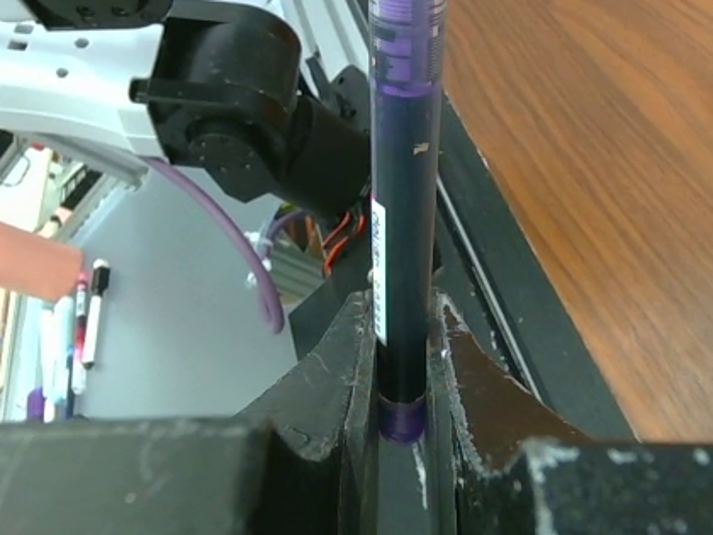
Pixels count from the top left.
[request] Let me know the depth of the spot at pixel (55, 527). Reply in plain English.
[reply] The spot at pixel (55, 527) appears at a camera distance of 3.3 cm.
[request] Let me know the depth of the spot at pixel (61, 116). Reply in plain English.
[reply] The spot at pixel (61, 116) appears at a camera distance of 35.0 cm.
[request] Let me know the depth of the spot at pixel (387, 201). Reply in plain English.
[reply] The spot at pixel (387, 201) appears at a camera distance of 9.8 cm.
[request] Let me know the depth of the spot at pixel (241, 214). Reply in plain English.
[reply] The spot at pixel (241, 214) appears at a camera distance of 54.1 cm.
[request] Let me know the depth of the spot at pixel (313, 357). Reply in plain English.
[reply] The spot at pixel (313, 357) appears at a camera distance of 10.6 cm.
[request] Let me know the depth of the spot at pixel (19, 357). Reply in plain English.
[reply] The spot at pixel (19, 357) appears at a camera distance of 77.4 cm.
